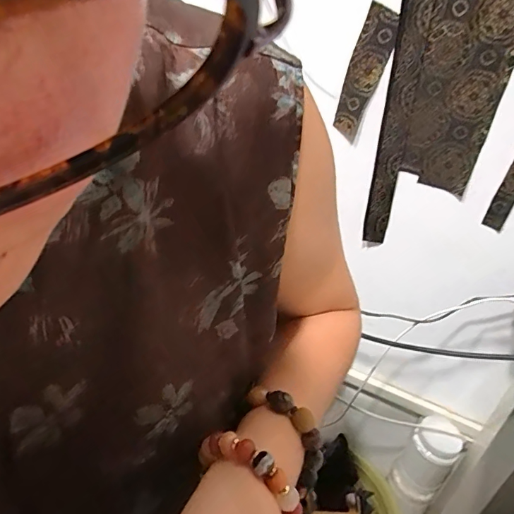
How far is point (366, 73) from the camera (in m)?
0.595
